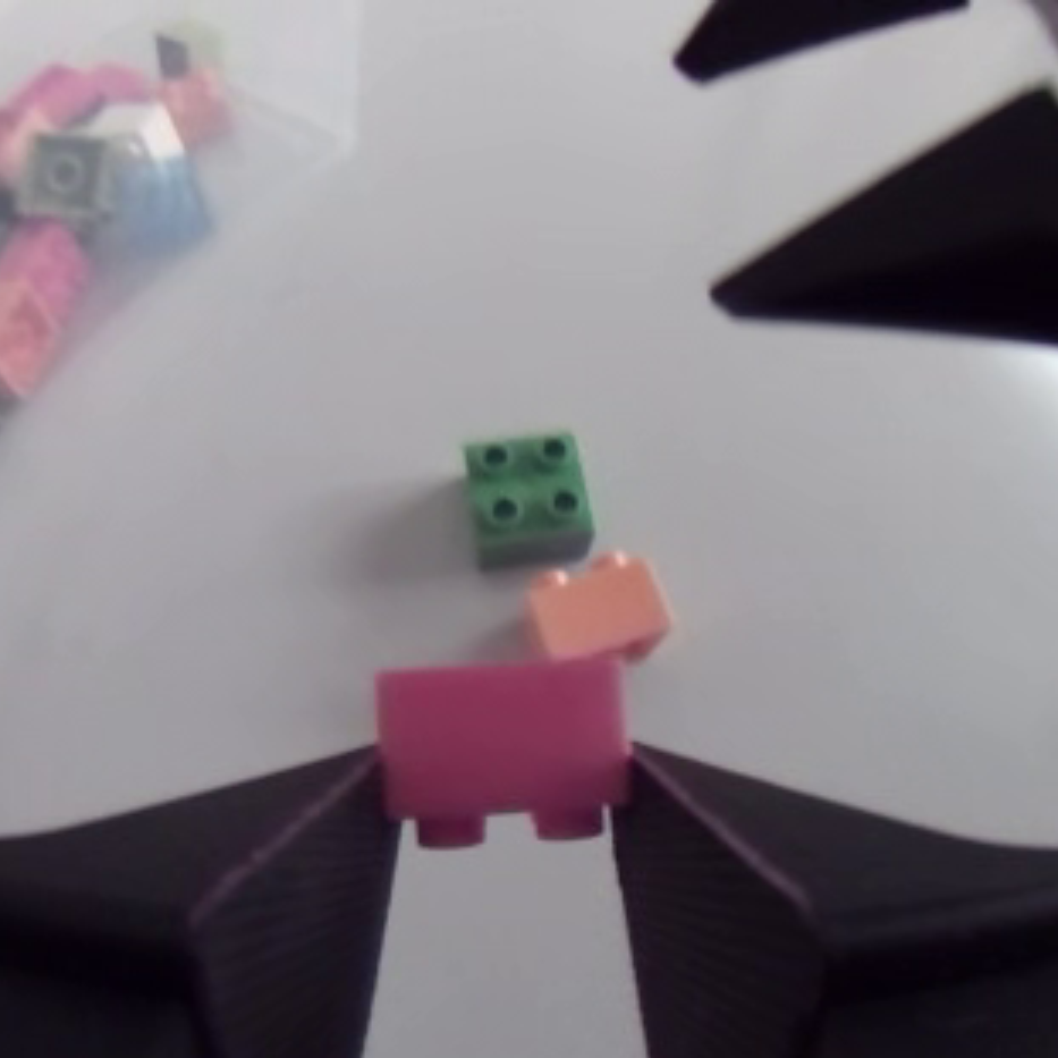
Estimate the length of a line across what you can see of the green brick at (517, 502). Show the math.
Physical span ≈ 3.2 cm
Edge pixels: (470, 509), (588, 493)
Span in the image = √((588 - 470)² + (509 - 493)²) = 119 px
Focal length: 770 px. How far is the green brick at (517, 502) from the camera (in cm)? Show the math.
Distance from the camera = focal length × physical span / span in the image = 770 × 3.2 / 119 = 20.7 cm
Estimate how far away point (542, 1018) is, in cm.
17.4
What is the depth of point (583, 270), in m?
0.26
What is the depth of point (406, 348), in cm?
24.6
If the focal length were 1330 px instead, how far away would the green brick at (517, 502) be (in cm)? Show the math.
Distance from the camera = focal length × physical span / span in the image = 1330 × 3.2 / 119 = 35.8 cm
